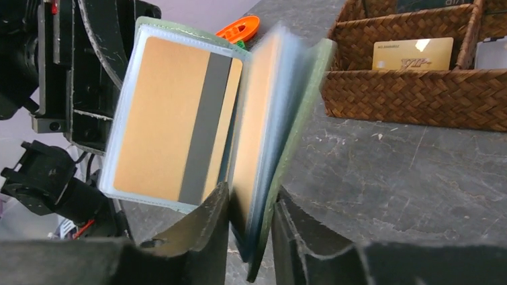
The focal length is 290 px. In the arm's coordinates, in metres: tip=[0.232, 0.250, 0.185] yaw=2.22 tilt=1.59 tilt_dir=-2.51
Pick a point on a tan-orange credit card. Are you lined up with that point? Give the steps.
Tan-orange credit card: at (417, 53)
Going straight down, the gripper lands at: (249, 187)
Error right in the image ~ 0.154 m
Error up in the image ~ 0.228 m
Image right, in the arm's axes = (cos(yaw), sin(yaw)) = (cos(2.22), sin(2.22)) = (-0.605, 0.797)
Image up, in the arm's axes = (-sin(yaw), cos(yaw)) = (-0.797, -0.605)
Move = error right * image right + error up * image up = 0.154 * (-0.605, 0.797) + 0.228 * (-0.797, -0.605) = (-0.275, -0.015) m
Goal = tip + move = (0.232, 0.250) + (-0.275, -0.015) = (-0.043, 0.235) m
Length of the move = sqrt((-0.275)**2 + (-0.015)**2) = 0.275 m
Lined up (within 0.02 m)? 0.275 >= 0.02, so no
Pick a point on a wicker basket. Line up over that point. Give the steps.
Wicker basket: at (465, 98)
Going straight down, the gripper lands at: (249, 187)
Error right in the image ~ 0.160 m
Error up in the image ~ 0.127 m
Image right, in the arm's axes = (cos(yaw), sin(yaw)) = (cos(2.22), sin(2.22)) = (-0.605, 0.797)
Image up, in the arm's axes = (-sin(yaw), cos(yaw)) = (-0.797, -0.605)
Move = error right * image right + error up * image up = 0.160 * (-0.605, 0.797) + 0.127 * (-0.797, -0.605) = (-0.198, 0.051) m
Goal = tip + move = (0.232, 0.250) + (-0.198, 0.051) = (0.034, 0.301) m
Length of the move = sqrt((-0.198)**2 + 0.051**2) = 0.204 m
Lined up to begin with (within 0.02 m)? 0.204 >= 0.02, so no
